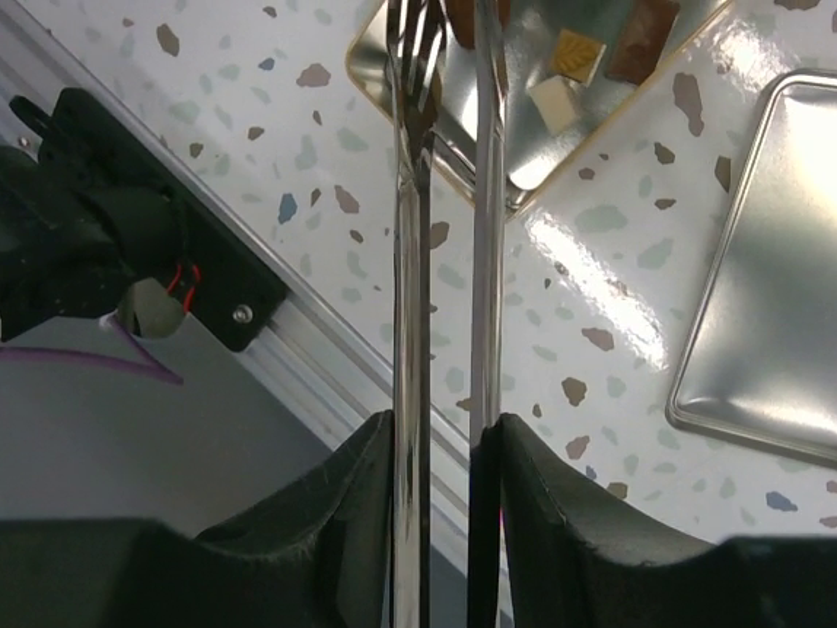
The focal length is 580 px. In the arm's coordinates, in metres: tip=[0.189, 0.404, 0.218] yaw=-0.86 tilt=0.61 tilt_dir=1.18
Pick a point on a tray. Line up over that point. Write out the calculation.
Tray: at (795, 364)
Going straight down, the gripper lands at: (556, 272)
Offset right in the image ≈ 0.133 m
Offset up in the image ≈ -0.043 m
Image right, in the arm's axes = (cos(yaw), sin(yaw)) = (cos(-0.86), sin(-0.86)) = (0.652, -0.758)
Image up, in the arm's axes = (-sin(yaw), cos(yaw)) = (0.758, 0.652)
Move = offset right × image right + offset up × image up = 0.133 × (0.652, -0.758) + (-0.043) × (0.758, 0.652) = (0.054, -0.129) m
Target = tip + move = (0.189, 0.404) + (0.054, -0.129) = (0.243, 0.275) m
Distance to move = √(0.054² + (-0.129)²) = 0.140 m
Lined up before moving (within 0.02 m)? 0.140 ≥ 0.02, so no
